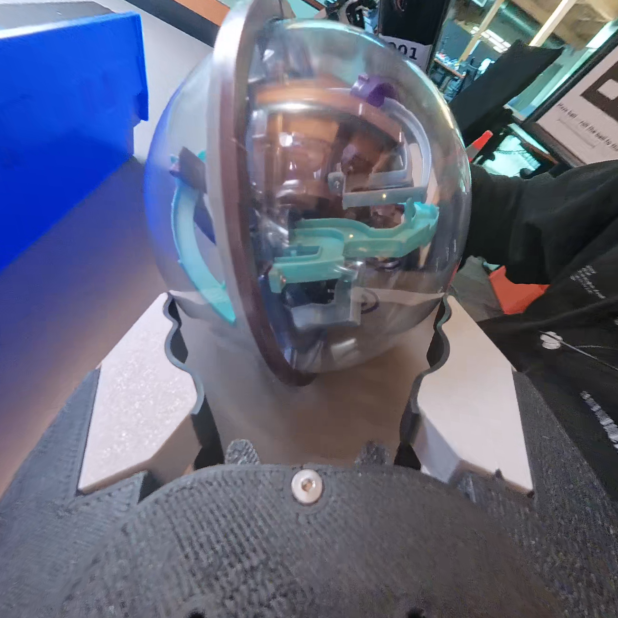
(1) depth of the maze ball @ (311, 200)
I need it in mm.
Solution: Approximately 83 mm
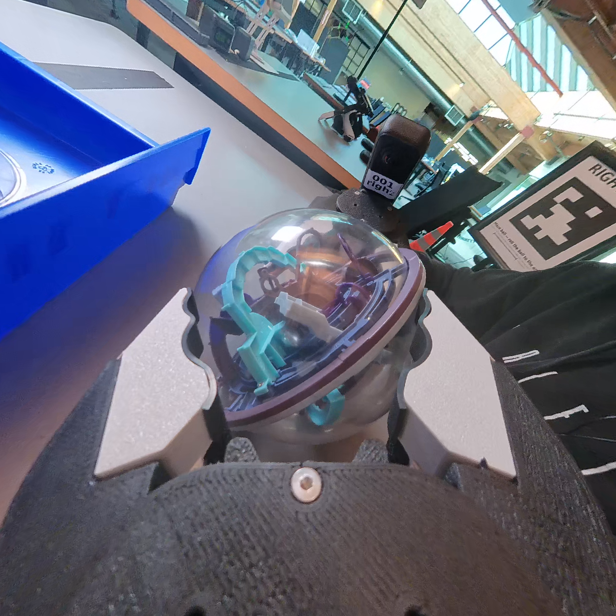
(2) depth of the maze ball @ (306, 320)
I need it in mm.
Solution: Approximately 127 mm
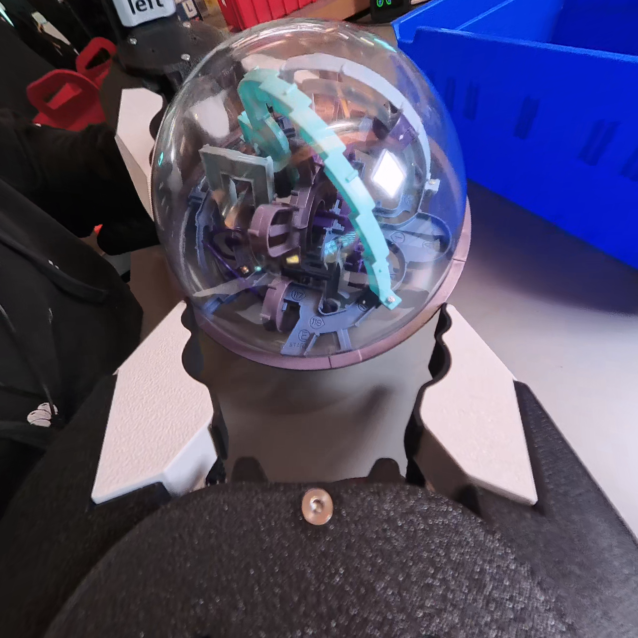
(3) depth of the blue bin @ (553, 114)
I need it in mm.
Solution: Approximately 162 mm
